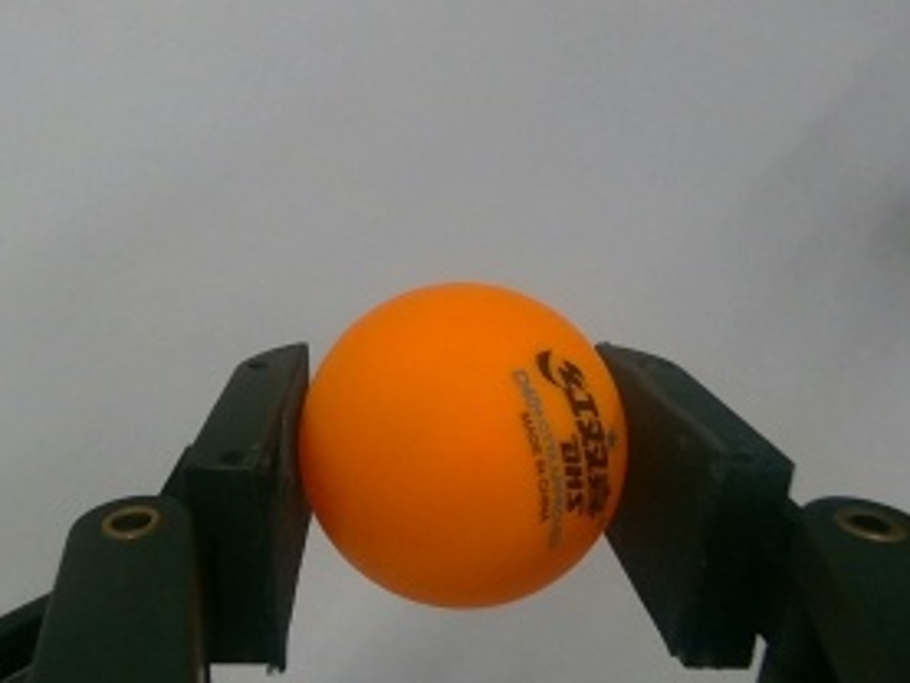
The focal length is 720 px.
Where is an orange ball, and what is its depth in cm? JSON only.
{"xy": [461, 418], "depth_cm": 8.1}
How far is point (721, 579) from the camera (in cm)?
7.7
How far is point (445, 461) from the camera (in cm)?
8.1
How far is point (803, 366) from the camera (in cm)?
23.9
